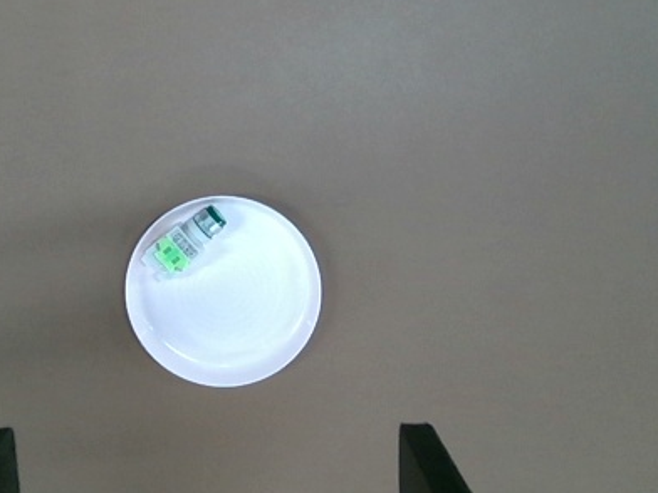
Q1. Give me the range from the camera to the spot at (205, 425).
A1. 650 millimetres

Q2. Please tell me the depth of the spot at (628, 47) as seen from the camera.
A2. 624 millimetres

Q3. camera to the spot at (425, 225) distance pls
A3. 635 millimetres

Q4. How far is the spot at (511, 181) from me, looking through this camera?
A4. 636 millimetres

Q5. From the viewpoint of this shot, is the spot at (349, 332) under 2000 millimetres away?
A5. yes

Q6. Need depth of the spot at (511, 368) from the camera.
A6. 672 millimetres

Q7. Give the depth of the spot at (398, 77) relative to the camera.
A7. 606 millimetres

